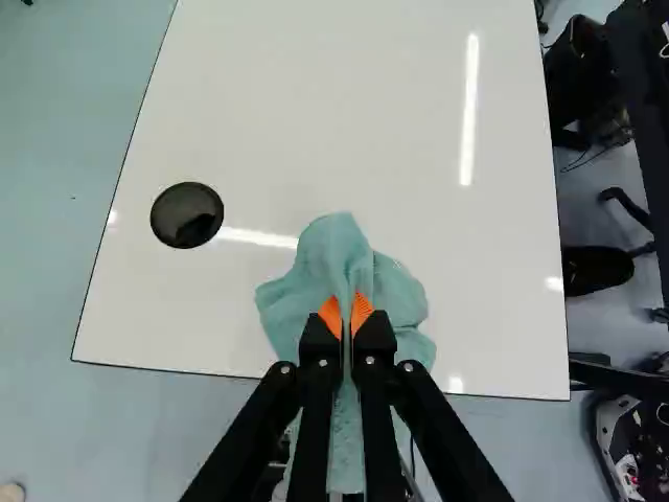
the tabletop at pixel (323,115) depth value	14.1 in
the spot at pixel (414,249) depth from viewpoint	13.0 in
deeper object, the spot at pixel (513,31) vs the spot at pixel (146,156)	The spot at pixel (513,31)
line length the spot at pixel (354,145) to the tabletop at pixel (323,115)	2.5 in
